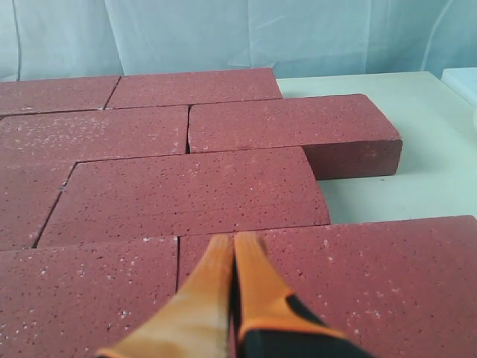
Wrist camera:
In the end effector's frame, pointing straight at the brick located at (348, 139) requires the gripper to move down.
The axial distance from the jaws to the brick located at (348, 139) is 0.282 m.
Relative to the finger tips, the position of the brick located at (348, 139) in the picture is higher.
